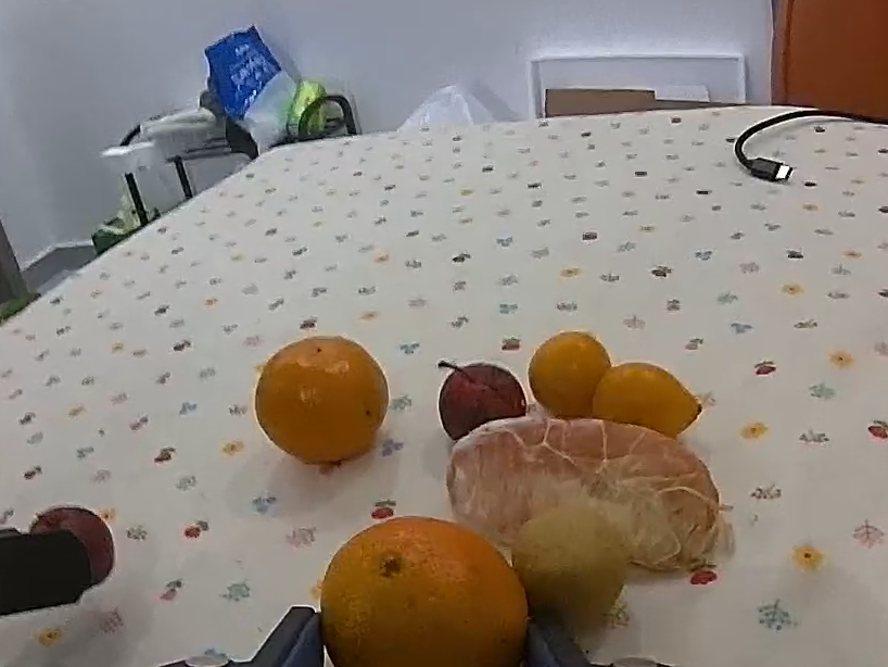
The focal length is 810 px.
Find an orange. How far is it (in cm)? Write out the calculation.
Position in the image: (425, 615)
Edge pixels: (321, 616), (527, 616)
Size in pixels = 527 - 321 = 206 px
True size ≈ 3.5 cm
Distance = focal length · true size / size in pixels = 810 · 3.5 / 206 = 13.8 cm
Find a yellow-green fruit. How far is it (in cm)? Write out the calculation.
Position in the image: (569, 556)
Edge pixels: (549, 509), (599, 623)
Size in pixels = √((599 - 549)² + (623 - 509)²) = 124 px
True size ≈ 2.7 cm
Distance = focal length · true size / size in pixels = 810 · 2.7 / 124 = 17.6 cm
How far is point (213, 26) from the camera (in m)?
1.853
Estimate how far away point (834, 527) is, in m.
0.180
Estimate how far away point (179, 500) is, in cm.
24.3
